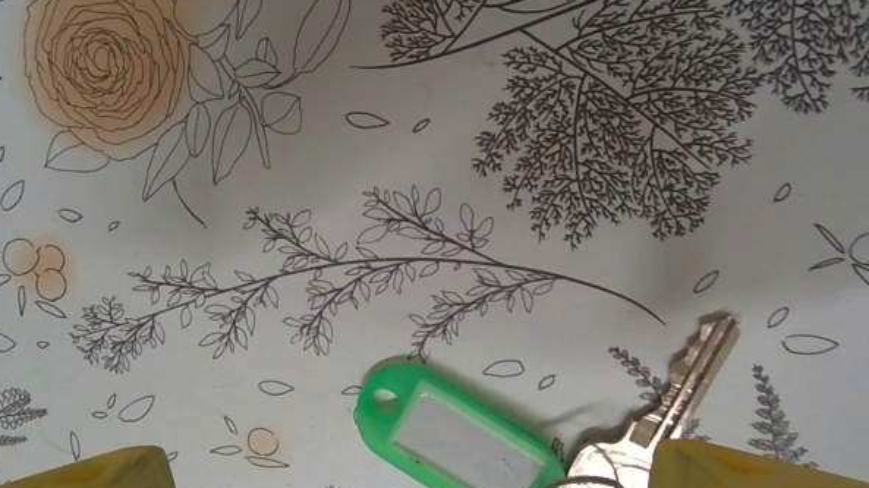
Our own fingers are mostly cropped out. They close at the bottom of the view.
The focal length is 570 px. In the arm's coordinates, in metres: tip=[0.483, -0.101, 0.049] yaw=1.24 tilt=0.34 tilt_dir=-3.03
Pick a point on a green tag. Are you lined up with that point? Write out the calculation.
Green tag: at (453, 443)
Going straight down, the gripper lands at: (431, 395)
Offset right in the picture ≈ 0.005 m
Offset up in the picture ≈ -0.011 m
Picture right, in the arm's axes = (cos(yaw), sin(yaw)) = (cos(1.24), sin(1.24)) = (0.325, 0.946)
Picture up, in the arm's axes = (-sin(yaw), cos(yaw)) = (-0.946, 0.325)
Move = offset right * picture right + offset up * picture up = 0.005 * (0.325, 0.946) + (-0.011) * (-0.946, 0.325) = (0.012, 0.001) m
Target = tip + move = (0.483, -0.101) + (0.012, 0.001) = (0.495, -0.100) m
Distance to move = sqrt(0.012^2 + 0.001^2) = 0.012 m
Lined up (within 0.02 m)? 0.012 < 0.02, so yes
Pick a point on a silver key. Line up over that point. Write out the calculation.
Silver key: at (623, 463)
Going straight down, the gripper lands at: (431, 395)
Offset right in the picture ≈ 0.041 m
Offset up in the picture ≈ -0.014 m
Picture right, in the arm's axes = (cos(yaw), sin(yaw)) = (cos(1.24), sin(1.24)) = (0.325, 0.946)
Picture up, in the arm's axes = (-sin(yaw), cos(yaw)) = (-0.946, 0.325)
Move = offset right * picture right + offset up * picture up = 0.041 * (0.325, 0.946) + (-0.014) * (-0.946, 0.325) = (0.027, 0.034) m
Target = tip + move = (0.483, -0.101) + (0.027, 0.034) = (0.510, -0.067) m
Distance to move = sqrt(0.027^2 + 0.034^2) = 0.043 m
Lined up before moving (within 0.02 m)? 0.043 >= 0.02, so no
